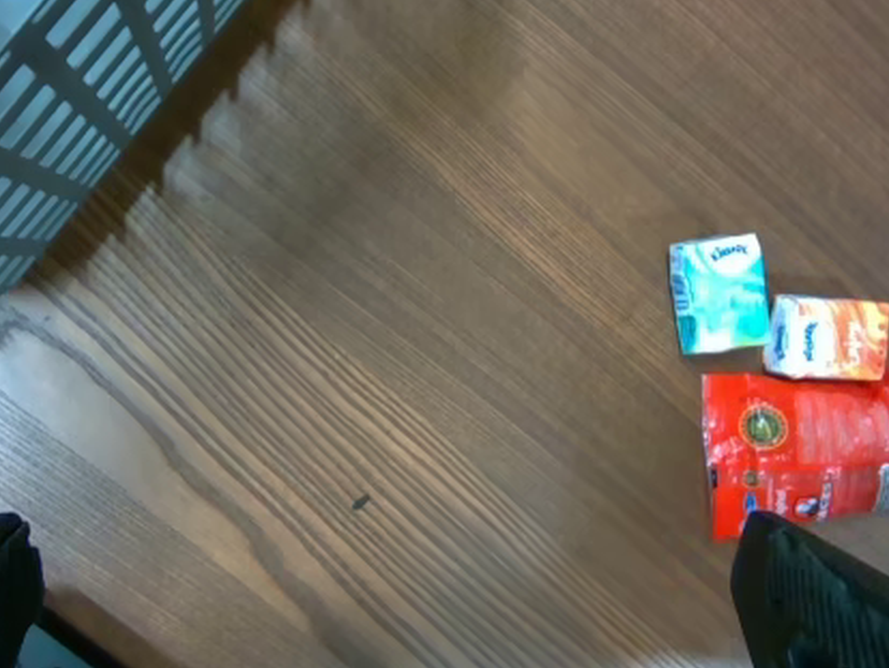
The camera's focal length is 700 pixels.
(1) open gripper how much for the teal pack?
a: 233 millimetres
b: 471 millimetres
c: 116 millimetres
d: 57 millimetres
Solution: d
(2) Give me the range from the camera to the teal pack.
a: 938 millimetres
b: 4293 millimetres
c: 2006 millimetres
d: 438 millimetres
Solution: d
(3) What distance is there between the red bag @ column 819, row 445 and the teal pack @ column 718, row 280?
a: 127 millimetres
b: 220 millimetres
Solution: a
